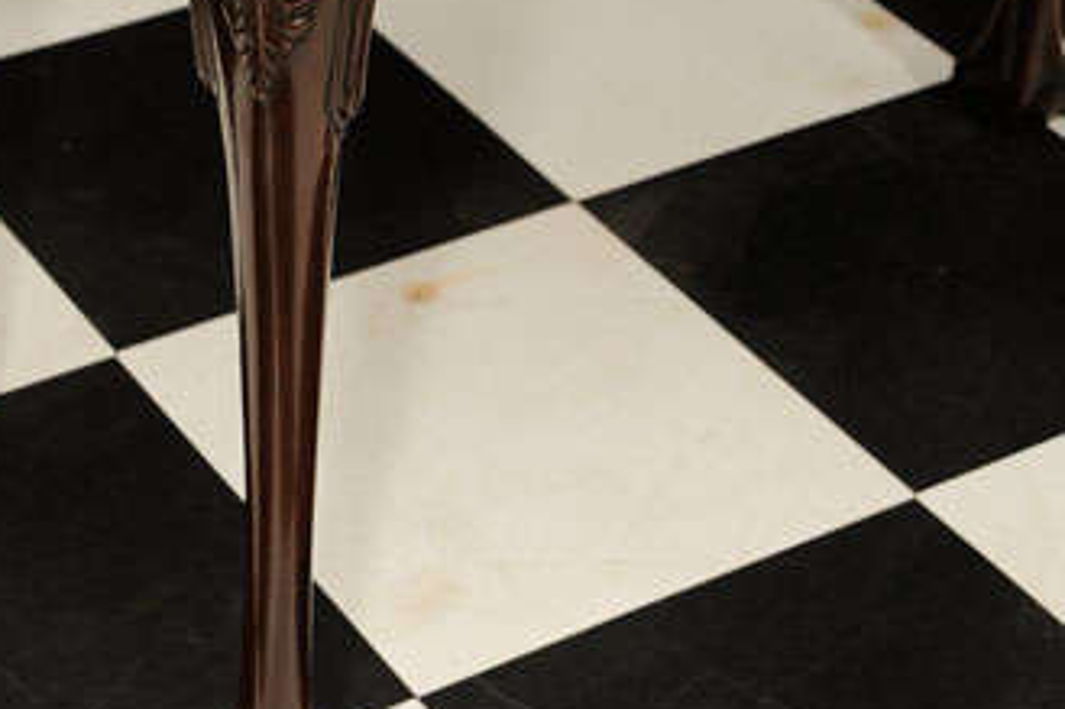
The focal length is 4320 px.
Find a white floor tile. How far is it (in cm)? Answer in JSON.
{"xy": [529, 441], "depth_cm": 214.3}
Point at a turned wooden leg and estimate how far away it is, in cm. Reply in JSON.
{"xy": [286, 114], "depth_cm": 166.6}
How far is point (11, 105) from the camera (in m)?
2.40
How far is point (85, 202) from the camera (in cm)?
231.5
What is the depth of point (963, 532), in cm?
209.3
